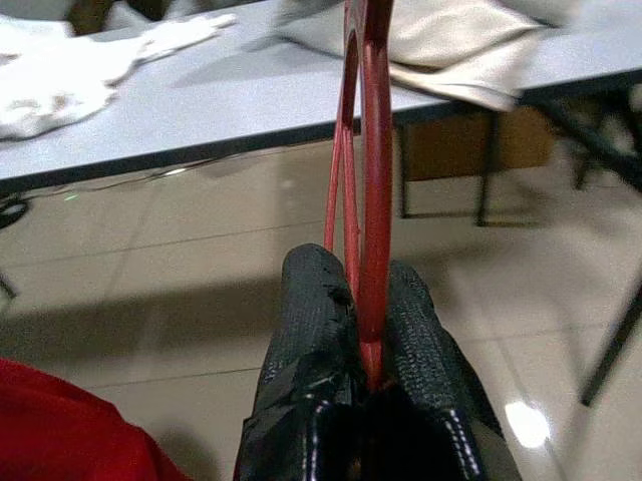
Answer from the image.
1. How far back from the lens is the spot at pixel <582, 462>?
74 cm.
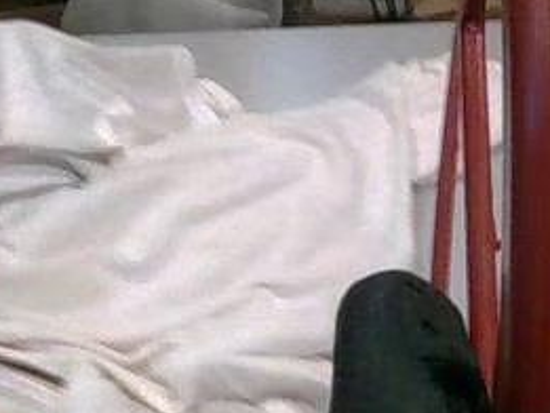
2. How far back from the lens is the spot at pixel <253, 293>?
38 cm.
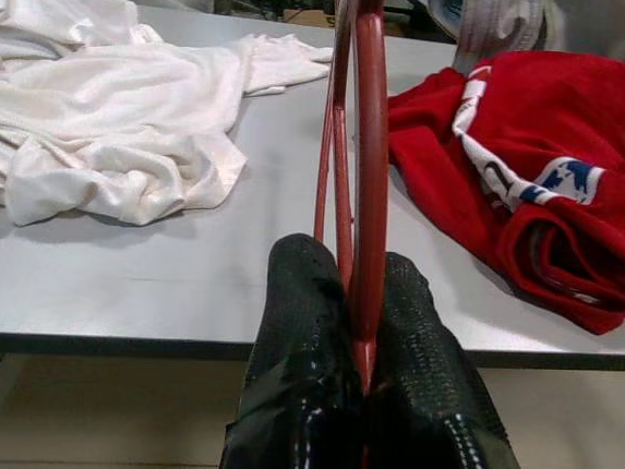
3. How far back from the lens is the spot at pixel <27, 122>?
32 cm.
